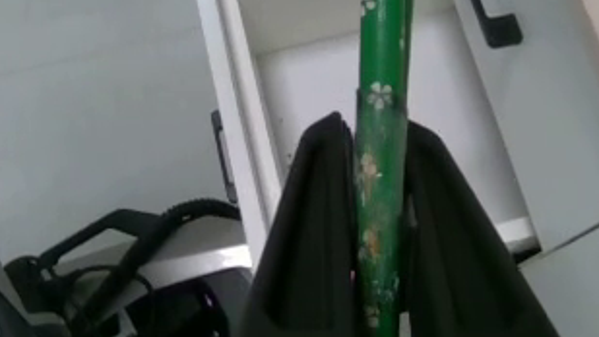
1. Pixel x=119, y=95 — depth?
47.0in
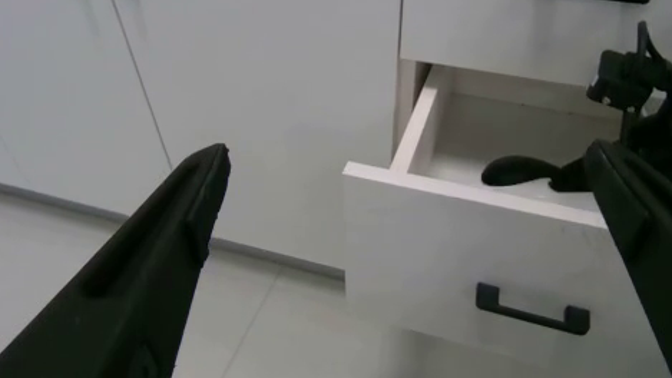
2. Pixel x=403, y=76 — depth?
22.3in
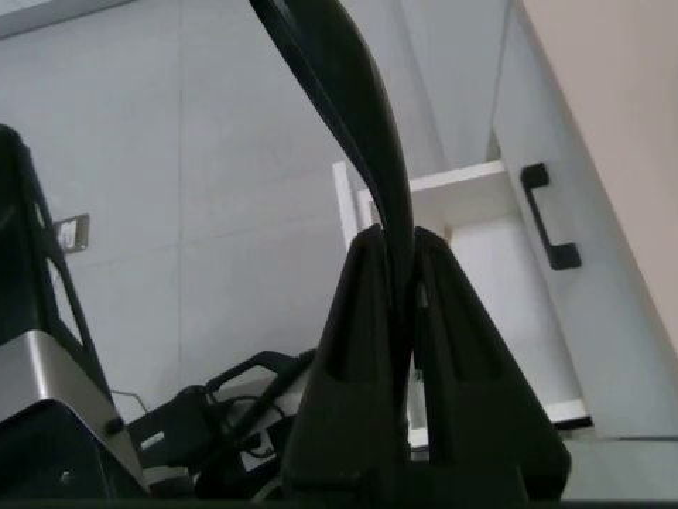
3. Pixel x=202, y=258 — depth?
49.6in
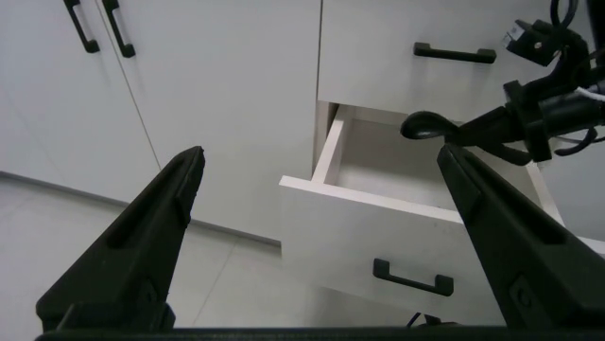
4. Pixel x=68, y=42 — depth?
22.9in
